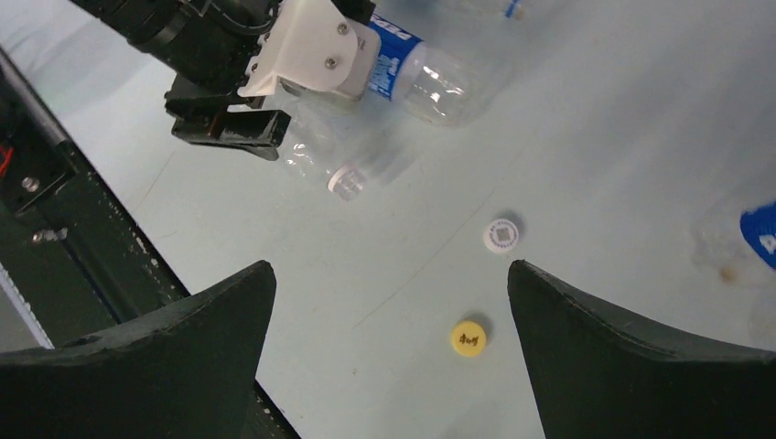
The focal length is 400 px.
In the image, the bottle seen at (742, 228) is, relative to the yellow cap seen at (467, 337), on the right.
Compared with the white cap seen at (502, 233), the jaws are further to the left in the image.
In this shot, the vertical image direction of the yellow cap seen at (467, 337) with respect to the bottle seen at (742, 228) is down.
